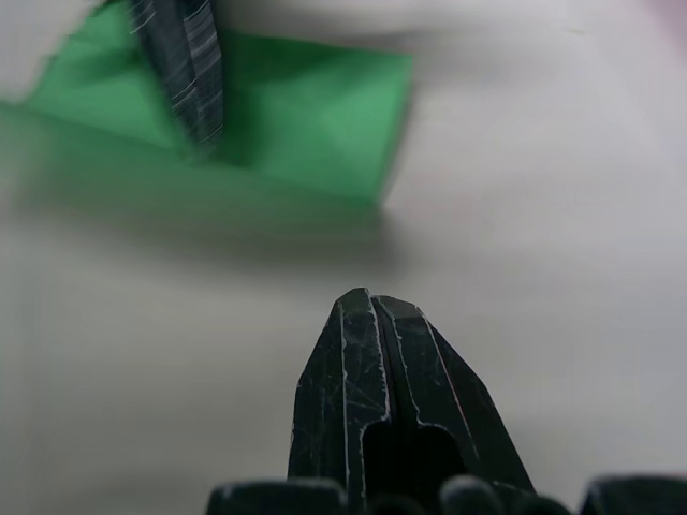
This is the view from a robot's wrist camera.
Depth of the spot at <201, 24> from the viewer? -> 12.7 cm
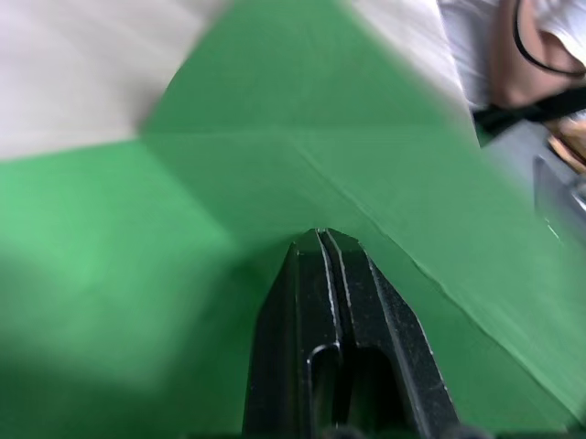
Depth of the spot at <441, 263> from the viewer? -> 9.4 cm
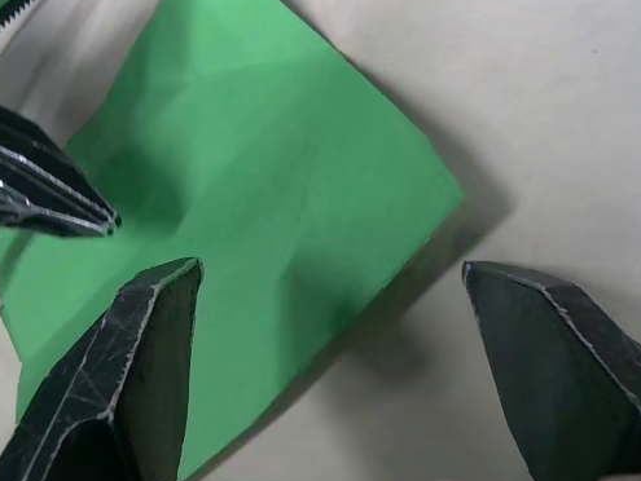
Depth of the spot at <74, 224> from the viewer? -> 12.9 cm
